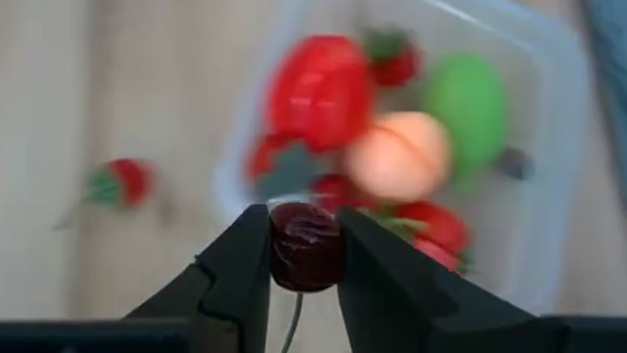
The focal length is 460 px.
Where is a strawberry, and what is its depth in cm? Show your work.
Position in the image: (389, 46)
Edges: (390, 29), (394, 86)
Span in pixels = √((394 - 390)² + (86 - 29)²) = 57 px
True span ≈ 3.4 cm
Depth = focal length · true span / span in pixels = 460 · 3.4 / 57 = 27.4 cm
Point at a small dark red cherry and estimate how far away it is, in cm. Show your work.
Position in the image: (306, 239)
Edges: (307, 203), (307, 292)
Span in pixels = 292 - 203 = 89 px
True span ≈ 1.8 cm
Depth = focal length · true span / span in pixels = 460 · 1.8 / 89 = 9.3 cm
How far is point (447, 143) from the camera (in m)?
0.248
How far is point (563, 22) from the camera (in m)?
0.345
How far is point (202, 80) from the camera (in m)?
0.278
